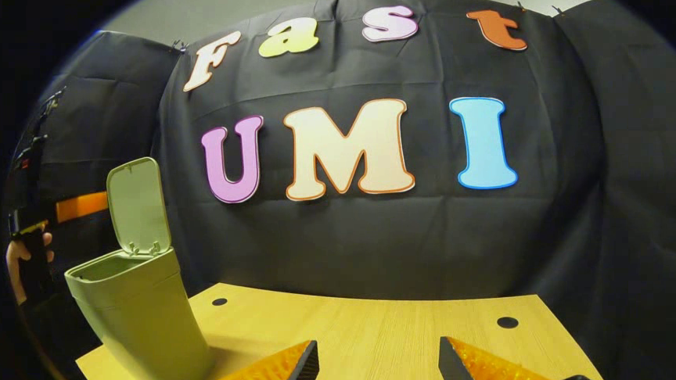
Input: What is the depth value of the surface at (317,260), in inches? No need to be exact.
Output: About 28 in from the camera.
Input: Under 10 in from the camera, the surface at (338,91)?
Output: No.
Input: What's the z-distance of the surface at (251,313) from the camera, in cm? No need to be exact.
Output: That's 61 cm.
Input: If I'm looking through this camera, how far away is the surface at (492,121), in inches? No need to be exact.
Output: Roughly 23 in from the viewpoint.
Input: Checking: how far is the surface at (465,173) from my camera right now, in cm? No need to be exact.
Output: Roughly 61 cm.
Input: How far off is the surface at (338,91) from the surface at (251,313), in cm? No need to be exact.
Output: It comes to 78 cm.
